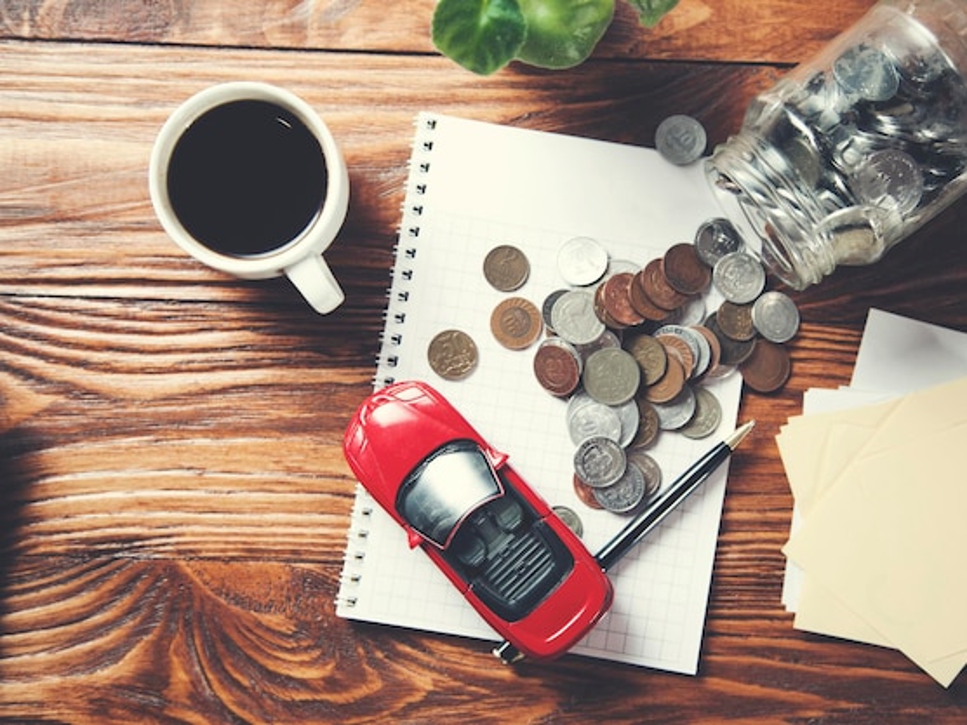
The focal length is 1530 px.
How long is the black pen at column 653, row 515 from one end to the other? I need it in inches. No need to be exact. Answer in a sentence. A ruler laid along the black pen at column 653, row 515 would read about 6 in.
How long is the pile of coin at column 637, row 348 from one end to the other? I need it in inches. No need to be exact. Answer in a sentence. A ruler laid along the pile of coin at column 637, row 348 would read about 6 in.
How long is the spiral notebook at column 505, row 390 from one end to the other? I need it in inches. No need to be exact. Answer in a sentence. A ruler laid along the spiral notebook at column 505, row 390 would read about 8 in.
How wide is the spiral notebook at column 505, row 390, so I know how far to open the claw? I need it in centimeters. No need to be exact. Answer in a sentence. For the spiral notebook at column 505, row 390, the width is 14 cm.
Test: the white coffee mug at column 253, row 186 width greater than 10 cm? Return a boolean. false
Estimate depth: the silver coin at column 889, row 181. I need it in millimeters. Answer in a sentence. From the lens, the silver coin at column 889, row 181 is about 580 mm away.
